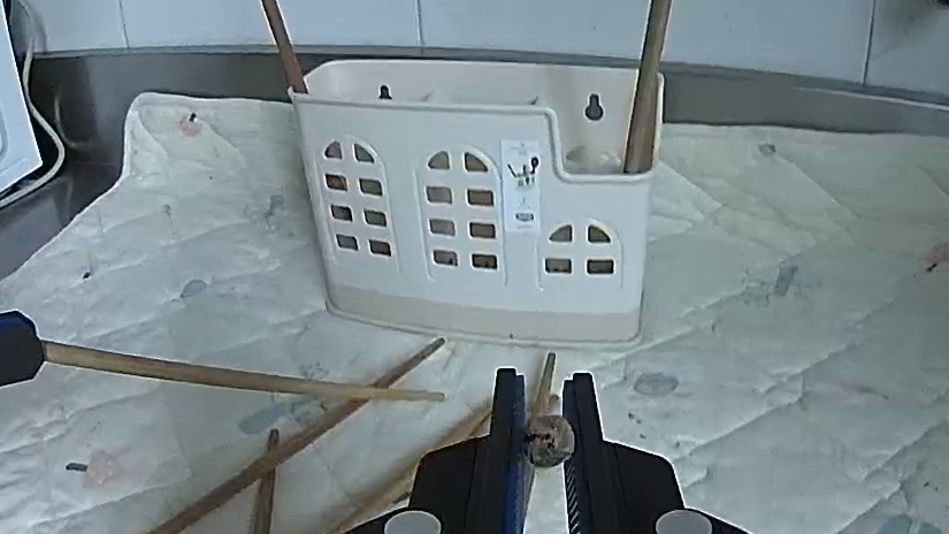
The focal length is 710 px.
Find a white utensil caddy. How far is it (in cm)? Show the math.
Position in the image: (475, 204)
Edges: (308, 197), (649, 206)
Span in the image = √((649 − 308)² + (206 − 197)²) = 341 px
Physical span ≈ 18.8 cm
Distance = focal length × physical span / span in the image = 710 × 18.8 / 341 = 39.1 cm
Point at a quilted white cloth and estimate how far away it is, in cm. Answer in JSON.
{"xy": [858, 375], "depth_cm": 36.0}
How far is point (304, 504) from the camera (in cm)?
29.5
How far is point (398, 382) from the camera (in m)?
0.368
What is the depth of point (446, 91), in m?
0.400
